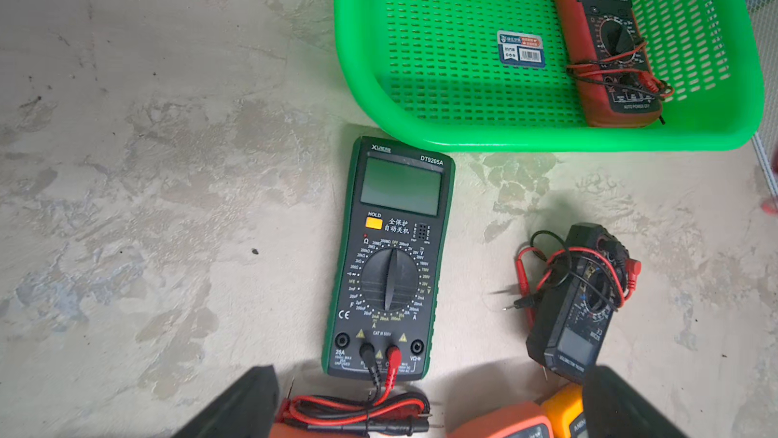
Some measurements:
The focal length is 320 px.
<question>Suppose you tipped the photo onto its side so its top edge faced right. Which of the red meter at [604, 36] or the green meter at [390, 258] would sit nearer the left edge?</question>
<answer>the green meter</answer>
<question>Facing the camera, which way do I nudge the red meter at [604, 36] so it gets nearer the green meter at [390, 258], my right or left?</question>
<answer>right</answer>
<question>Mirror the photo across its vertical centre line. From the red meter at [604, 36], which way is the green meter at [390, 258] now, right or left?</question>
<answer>right</answer>
